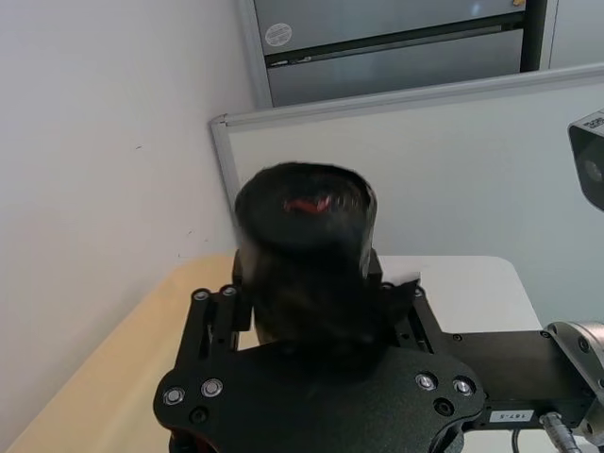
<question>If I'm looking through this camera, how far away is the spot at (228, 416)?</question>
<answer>approximately 9.9 centimetres</answer>
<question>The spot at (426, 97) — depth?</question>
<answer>approximately 67.5 centimetres</answer>
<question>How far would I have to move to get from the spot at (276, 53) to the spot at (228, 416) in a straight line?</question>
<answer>approximately 107.9 centimetres</answer>
